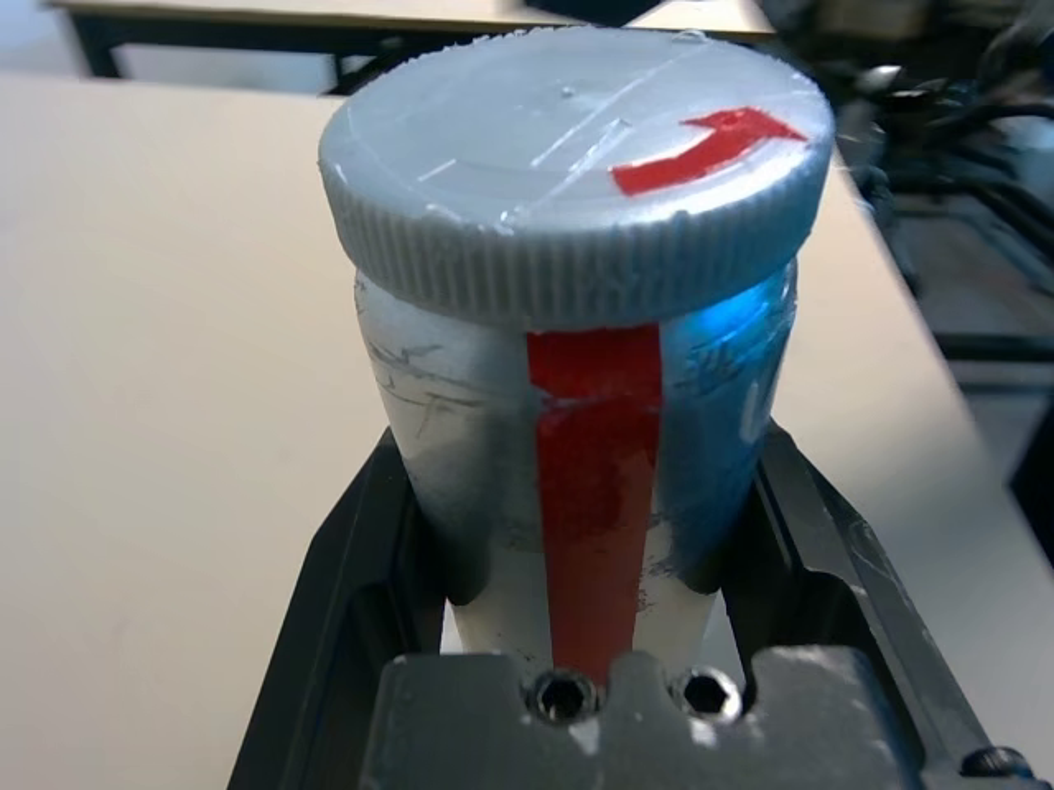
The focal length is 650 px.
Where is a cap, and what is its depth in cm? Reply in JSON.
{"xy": [572, 176], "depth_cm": 5.8}
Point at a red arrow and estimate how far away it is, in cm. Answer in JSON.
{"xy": [741, 127], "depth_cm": 6.2}
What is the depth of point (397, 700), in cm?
6.1
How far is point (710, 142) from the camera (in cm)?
6.1
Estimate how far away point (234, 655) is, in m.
0.208
